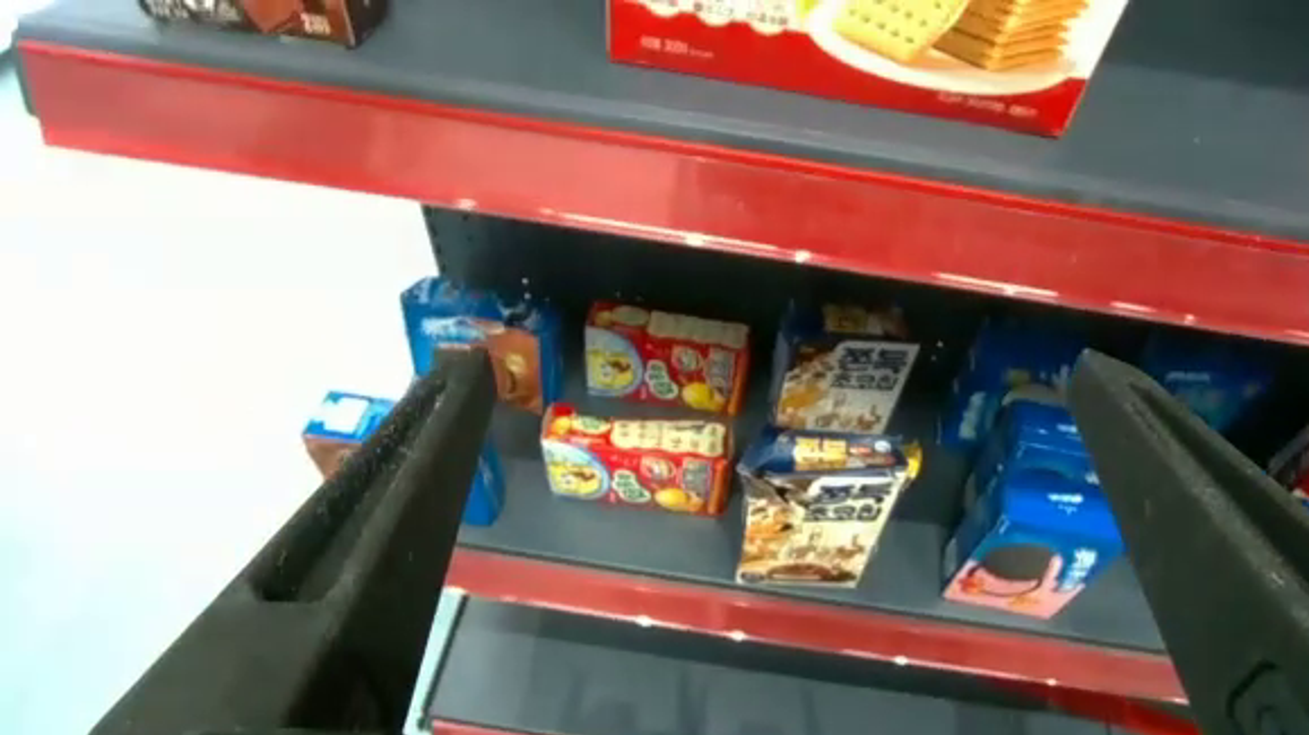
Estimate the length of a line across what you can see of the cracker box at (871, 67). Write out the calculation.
Real size: about 16.3 cm
Opposite edges: (665, 67), (1093, 67)
Size in the image = 1093 - 665 = 428 px
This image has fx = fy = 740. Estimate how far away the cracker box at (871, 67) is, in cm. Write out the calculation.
Depth = focal length * real size / size in the image = 740 * 16.3 / 428 = 28.2 cm
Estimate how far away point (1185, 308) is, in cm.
28.7
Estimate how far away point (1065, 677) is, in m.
0.595
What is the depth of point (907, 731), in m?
0.877
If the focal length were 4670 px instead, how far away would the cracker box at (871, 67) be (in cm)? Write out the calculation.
Depth = focal length * real size / size in the image = 4670 * 16.3 / 428 = 177.9 cm
